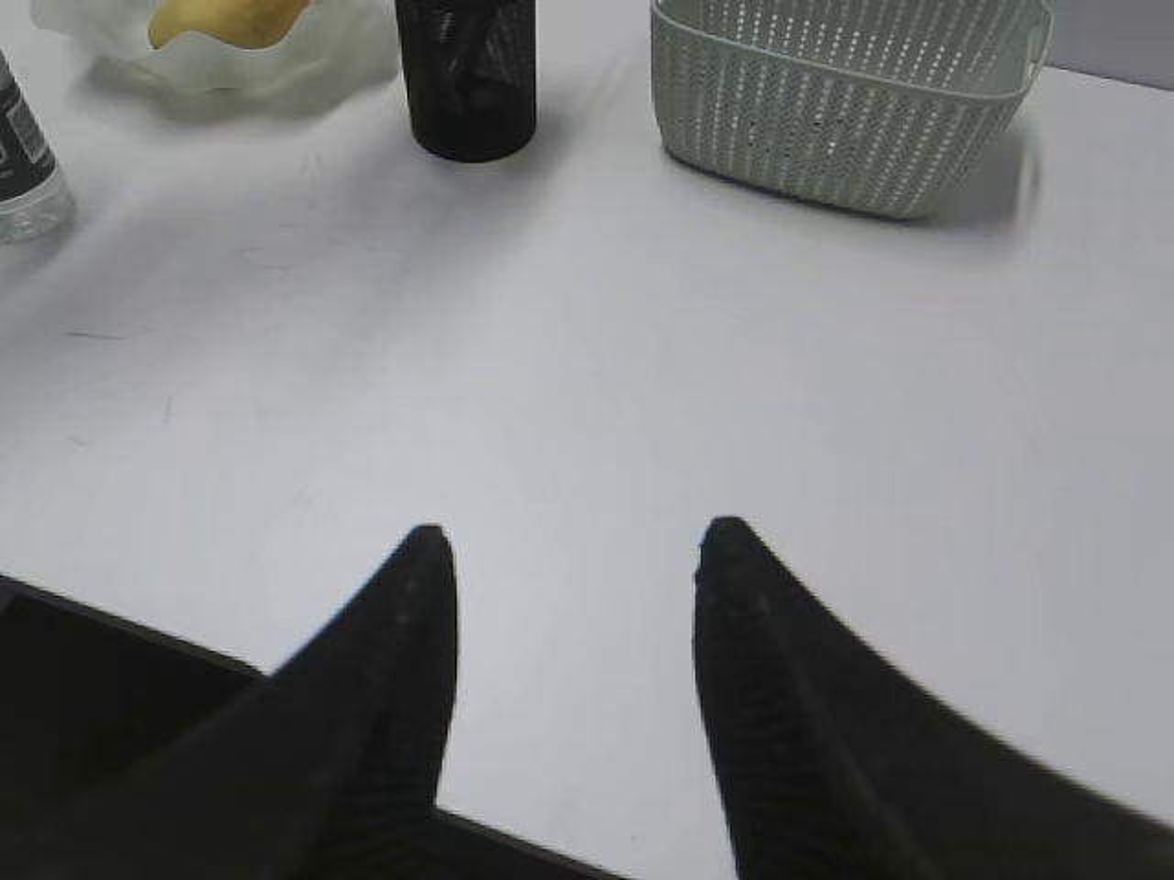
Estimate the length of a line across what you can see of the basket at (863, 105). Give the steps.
Actual size ≈ 18.4 cm
Opposite edges: (655, 109), (1017, 109)
Size in the image = 1017 - 655 = 362 px
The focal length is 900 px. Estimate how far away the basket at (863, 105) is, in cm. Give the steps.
Distance = focal length × actual size / size in the image = 900 × 18.4 / 362 = 45.7 cm
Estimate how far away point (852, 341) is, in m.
0.450
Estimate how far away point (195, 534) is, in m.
0.372
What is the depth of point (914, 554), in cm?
37.9
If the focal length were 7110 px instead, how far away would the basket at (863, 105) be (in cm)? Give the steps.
Distance = focal length × actual size / size in the image = 7110 × 18.4 / 362 = 361.4 cm
